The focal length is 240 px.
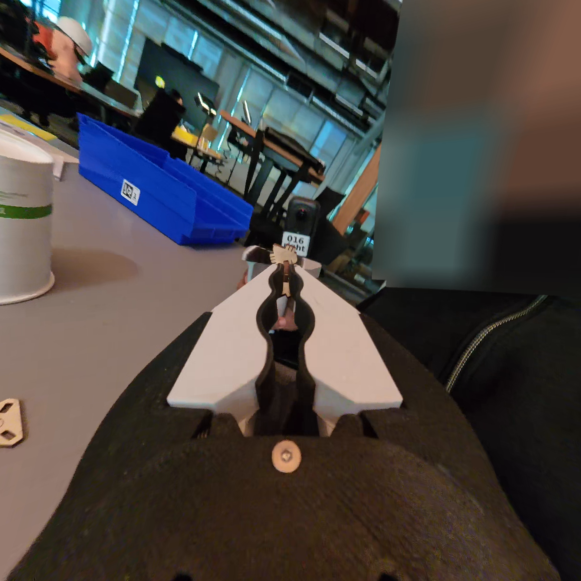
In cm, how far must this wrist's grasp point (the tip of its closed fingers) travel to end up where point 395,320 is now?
19.8

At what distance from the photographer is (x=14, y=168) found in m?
0.159

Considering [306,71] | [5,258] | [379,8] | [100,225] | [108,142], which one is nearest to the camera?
[5,258]

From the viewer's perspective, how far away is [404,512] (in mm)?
43

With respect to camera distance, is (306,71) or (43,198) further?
(306,71)

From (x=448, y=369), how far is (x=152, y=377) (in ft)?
0.791

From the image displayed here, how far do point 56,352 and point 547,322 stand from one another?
14.85 inches

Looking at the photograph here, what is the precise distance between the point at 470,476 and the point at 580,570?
163mm

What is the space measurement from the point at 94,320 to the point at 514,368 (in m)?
0.350

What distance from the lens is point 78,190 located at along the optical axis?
41.7 centimetres

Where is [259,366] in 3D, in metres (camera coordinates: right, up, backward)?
(-0.009, -0.023, -0.074)

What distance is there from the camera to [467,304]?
0.802 ft

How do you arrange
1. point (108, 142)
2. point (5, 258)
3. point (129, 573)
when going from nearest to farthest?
point (129, 573)
point (5, 258)
point (108, 142)

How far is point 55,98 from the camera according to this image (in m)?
1.938

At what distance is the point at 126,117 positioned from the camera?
2.320 meters

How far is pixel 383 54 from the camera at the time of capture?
11.074 ft

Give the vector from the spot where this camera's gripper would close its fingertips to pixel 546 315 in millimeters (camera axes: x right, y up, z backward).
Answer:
(206, -34, -44)

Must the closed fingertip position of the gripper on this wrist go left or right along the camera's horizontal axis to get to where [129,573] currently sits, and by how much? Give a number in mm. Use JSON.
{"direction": "left", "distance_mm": 24}

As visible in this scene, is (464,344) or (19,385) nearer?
(19,385)

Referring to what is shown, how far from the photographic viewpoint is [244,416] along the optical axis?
0.232 ft

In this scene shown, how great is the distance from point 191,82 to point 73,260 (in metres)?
6.561

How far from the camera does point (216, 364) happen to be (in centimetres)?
7.4

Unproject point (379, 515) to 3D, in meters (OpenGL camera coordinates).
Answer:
(0.016, -0.039, -0.043)

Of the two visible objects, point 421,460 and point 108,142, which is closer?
point 421,460

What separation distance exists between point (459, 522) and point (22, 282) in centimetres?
29.5

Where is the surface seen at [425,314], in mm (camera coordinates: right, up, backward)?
(151, -27, -271)

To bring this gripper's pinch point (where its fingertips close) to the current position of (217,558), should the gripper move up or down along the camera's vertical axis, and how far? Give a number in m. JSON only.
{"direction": "down", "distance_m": 0.056}
